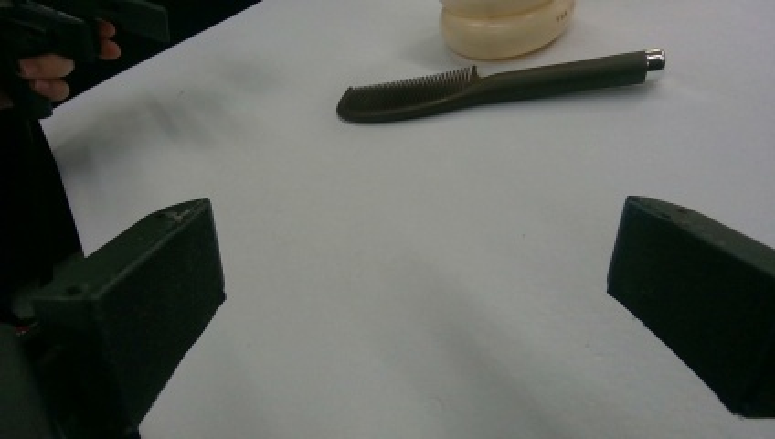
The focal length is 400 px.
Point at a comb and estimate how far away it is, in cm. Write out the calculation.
Pixel: (485, 85)
Edges: (336, 109), (663, 58)
Size in the image = √((663 − 336)² + (109 − 58)²) = 331 px
Real size ≈ 21.4 cm
Depth = focal length × real size / size in the image = 400 × 21.4 / 331 = 25.9 cm
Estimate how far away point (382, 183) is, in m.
0.242
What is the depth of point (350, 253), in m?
0.211
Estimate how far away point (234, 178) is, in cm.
28.5
